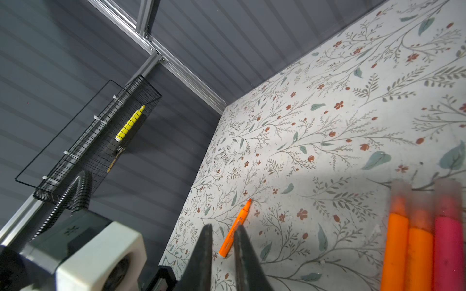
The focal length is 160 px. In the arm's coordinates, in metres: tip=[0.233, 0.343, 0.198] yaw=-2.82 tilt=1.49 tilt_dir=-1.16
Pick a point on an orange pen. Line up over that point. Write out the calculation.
Orange pen: pixel (392, 283)
Going straight down, the gripper lands at: (222, 235)
Error right in the picture ≈ 0.039 m
Error up in the picture ≈ 0.005 m, after correcting for the viewing angle (in raw pixels, the point is below the landing spot)
Picture right, in the arm's axes = (cos(yaw), sin(yaw)) = (cos(-2.82), sin(-2.82)) = (-0.949, -0.316)
Picture up, in the arm's axes = (-sin(yaw), cos(yaw)) = (0.316, -0.949)
Move = error right × picture right + error up × picture up = 0.039 × (-0.949, -0.316) + 0.005 × (0.316, -0.949) = (-0.035, -0.017) m
Target = tip + move = (0.233, 0.343) + (-0.035, -0.017) = (0.198, 0.326) m
Length of the move = √((-0.035)² + (-0.017)²) = 0.039 m
Lined up to begin with (within 0.02 m)? 0.039 ≥ 0.02, so no
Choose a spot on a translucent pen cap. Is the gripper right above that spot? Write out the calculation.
Translucent pen cap: pixel (416, 222)
Going straight down, the gripper lands at: (222, 235)
Error right in the picture ≈ 0.085 m
Error up in the picture ≈ 0.038 m
Picture right, in the arm's axes = (cos(yaw), sin(yaw)) = (cos(-2.82), sin(-2.82)) = (-0.949, -0.316)
Picture up, in the arm's axes = (-sin(yaw), cos(yaw)) = (0.316, -0.949)
Move = error right × picture right + error up × picture up = 0.085 × (-0.949, -0.316) + 0.038 × (0.316, -0.949) = (-0.069, -0.063) m
Target = tip + move = (0.233, 0.343) + (-0.069, -0.063) = (0.164, 0.280) m
Length of the move = √((-0.069)² + (-0.063)²) = 0.093 m
Lined up (within 0.02 m)? 0.093 ≥ 0.02, so no
